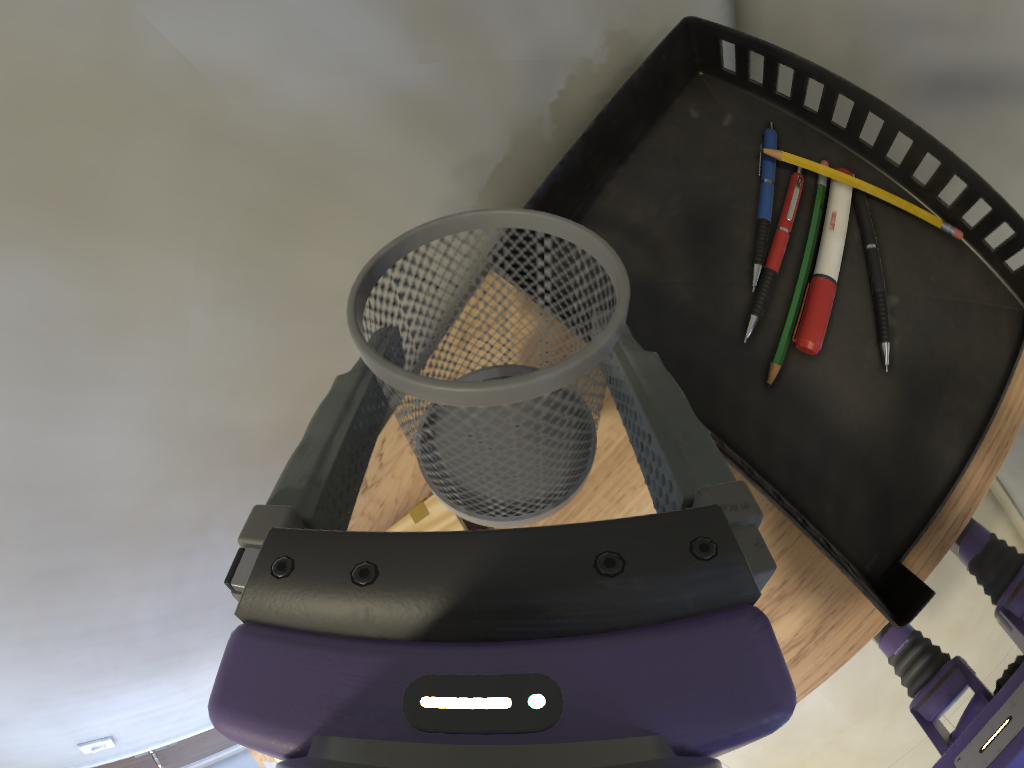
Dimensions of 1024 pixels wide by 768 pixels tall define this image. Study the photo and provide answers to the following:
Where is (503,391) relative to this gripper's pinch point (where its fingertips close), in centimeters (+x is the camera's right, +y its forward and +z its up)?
(0.5, -7.7, -2.1)

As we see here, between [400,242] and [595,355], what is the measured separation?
79 mm

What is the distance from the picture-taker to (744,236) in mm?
238

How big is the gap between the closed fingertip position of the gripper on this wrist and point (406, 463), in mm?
225

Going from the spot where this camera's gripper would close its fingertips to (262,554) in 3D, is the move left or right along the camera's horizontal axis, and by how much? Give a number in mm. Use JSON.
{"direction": "left", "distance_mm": 37}

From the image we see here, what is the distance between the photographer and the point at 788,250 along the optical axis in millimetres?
224

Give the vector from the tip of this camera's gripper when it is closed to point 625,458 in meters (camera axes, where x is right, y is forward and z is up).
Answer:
(0.084, 0.104, -0.070)

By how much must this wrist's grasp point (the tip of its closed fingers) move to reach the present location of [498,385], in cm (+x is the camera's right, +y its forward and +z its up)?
(0.3, -7.7, -2.0)

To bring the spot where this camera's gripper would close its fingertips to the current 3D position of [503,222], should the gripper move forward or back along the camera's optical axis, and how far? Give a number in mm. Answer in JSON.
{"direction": "back", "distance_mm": 26}

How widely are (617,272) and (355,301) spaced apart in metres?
0.076

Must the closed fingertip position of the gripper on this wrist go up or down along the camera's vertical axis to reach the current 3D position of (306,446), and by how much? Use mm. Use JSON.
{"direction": "down", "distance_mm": 36}

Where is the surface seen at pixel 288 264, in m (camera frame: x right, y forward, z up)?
(-0.129, 0.208, 0.069)

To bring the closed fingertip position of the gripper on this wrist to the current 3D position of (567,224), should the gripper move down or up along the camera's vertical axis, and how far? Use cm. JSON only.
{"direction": "up", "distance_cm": 3.4}

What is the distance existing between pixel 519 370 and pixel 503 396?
117 millimetres

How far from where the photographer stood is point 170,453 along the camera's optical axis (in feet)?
0.699

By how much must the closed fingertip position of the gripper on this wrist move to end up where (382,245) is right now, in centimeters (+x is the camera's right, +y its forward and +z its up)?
(-7.8, 8.4, 7.1)

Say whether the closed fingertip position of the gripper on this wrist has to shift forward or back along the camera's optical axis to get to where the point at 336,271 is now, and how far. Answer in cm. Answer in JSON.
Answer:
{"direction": "forward", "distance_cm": 7.1}

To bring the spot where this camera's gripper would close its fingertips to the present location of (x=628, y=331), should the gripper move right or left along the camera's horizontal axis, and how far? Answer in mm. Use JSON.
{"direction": "right", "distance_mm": 49}

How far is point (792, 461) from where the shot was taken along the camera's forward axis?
0.710ft

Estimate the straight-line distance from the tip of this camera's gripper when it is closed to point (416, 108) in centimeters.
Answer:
14.9
